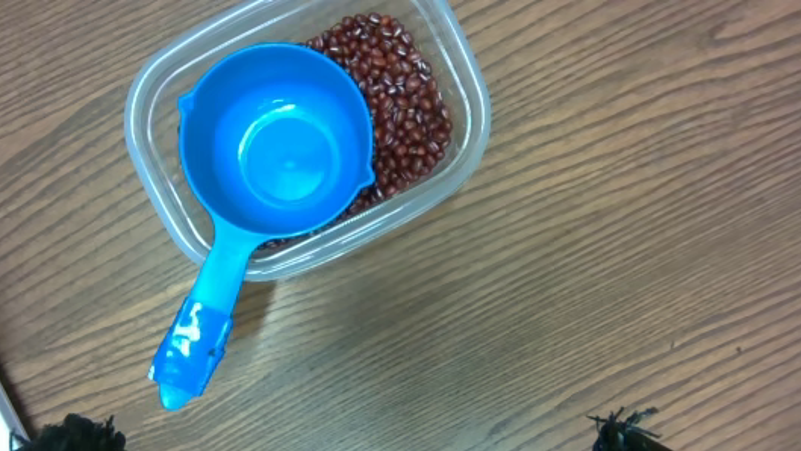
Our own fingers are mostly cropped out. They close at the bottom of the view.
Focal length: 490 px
How far does the small blue scoop seen at [274, 129] sit to either side of the jaws? Tell me briefly. Best guess: 0.045 metres left.
Compute the distance along the gripper's forward axis from the finger tips to the small blue scoop seen at [274, 129]. Tell me briefly. Roughly 0.196 metres.
